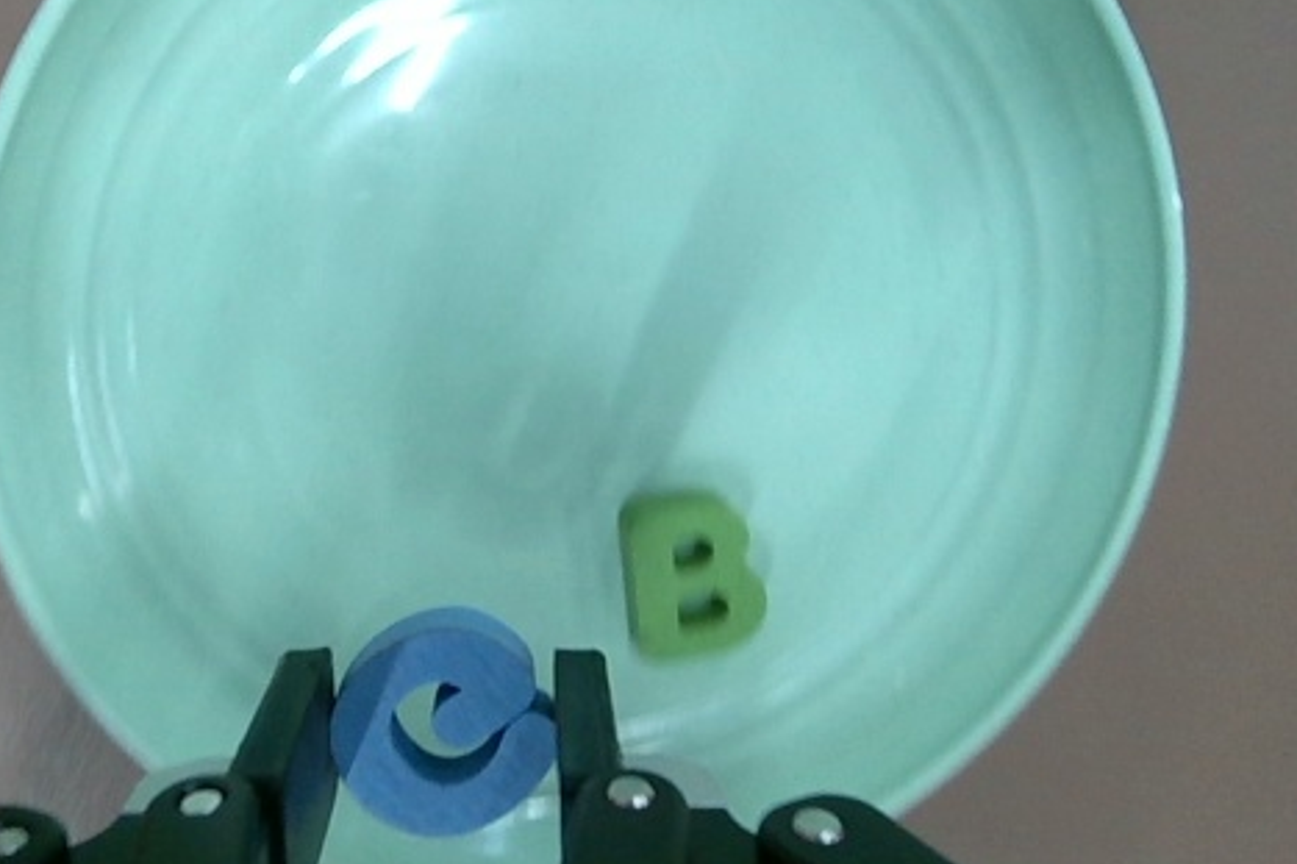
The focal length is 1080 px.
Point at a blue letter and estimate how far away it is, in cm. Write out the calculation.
Location: (437, 723)
Edge pixels: (402, 621), (476, 828)
Apparent size = sqrt((476 - 402)^2 + (828 - 621)^2) = 220 px
Physical size: about 3.2 cm
Depth = focal length * physical size / apparent size = 1080 * 3.2 / 220 = 15.7 cm
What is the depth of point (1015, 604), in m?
0.194
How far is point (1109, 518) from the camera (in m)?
0.187
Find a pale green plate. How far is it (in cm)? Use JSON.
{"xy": [176, 145], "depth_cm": 17.6}
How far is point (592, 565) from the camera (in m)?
0.201
